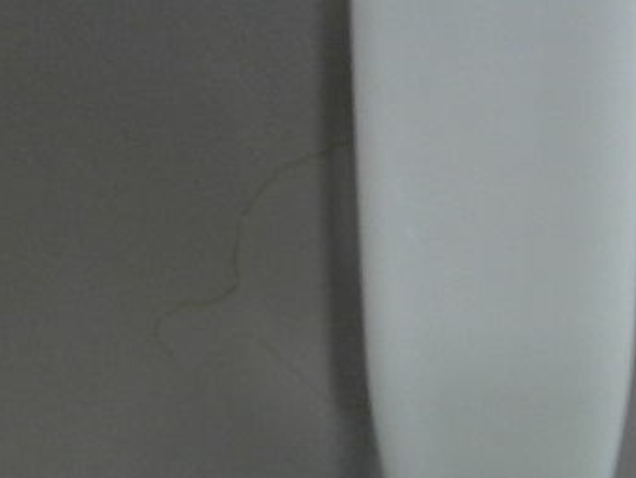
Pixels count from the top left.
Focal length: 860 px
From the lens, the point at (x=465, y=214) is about 161 mm away.
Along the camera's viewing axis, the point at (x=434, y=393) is 160 mm out.
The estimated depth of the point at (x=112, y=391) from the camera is 226 mm.
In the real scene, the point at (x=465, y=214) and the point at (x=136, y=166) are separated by 87 mm, point to point.
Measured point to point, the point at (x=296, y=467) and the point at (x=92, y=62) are 113 mm apart.
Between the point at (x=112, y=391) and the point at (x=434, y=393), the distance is 100 mm.
